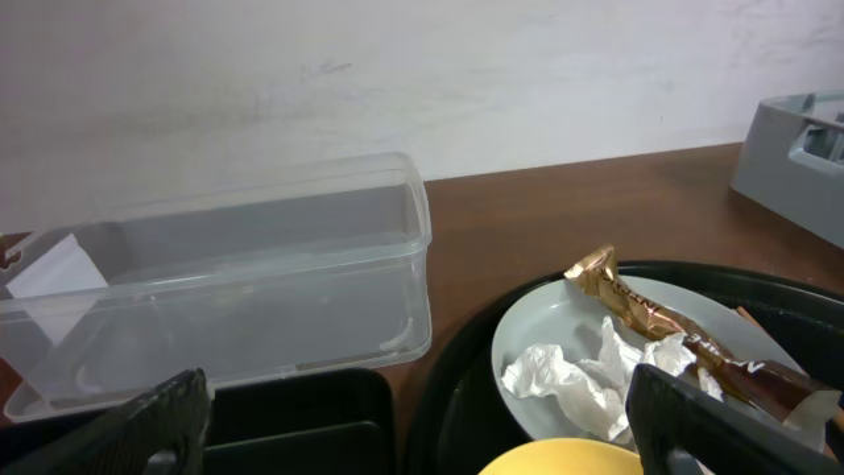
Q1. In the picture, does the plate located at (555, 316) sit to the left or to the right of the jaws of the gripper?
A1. right

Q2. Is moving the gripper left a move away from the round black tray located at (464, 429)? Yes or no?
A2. yes

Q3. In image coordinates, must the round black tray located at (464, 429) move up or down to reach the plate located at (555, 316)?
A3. up

